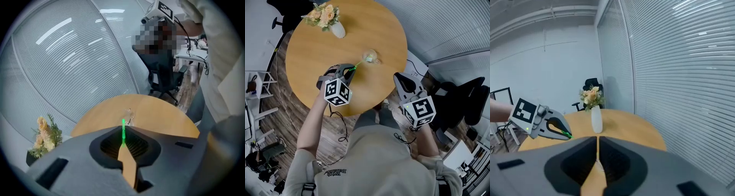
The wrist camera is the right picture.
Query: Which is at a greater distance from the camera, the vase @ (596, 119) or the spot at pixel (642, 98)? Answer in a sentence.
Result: Of the vase @ (596, 119) and the spot at pixel (642, 98), the camera is farther from the spot at pixel (642, 98).
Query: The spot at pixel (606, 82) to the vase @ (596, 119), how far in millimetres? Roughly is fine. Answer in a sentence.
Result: The vase @ (596, 119) lies at a distance from the spot at pixel (606, 82) of about 1384 mm.
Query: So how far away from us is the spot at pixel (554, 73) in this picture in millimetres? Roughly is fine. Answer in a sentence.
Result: The spot at pixel (554, 73) appears at a camera distance of 1661 mm.
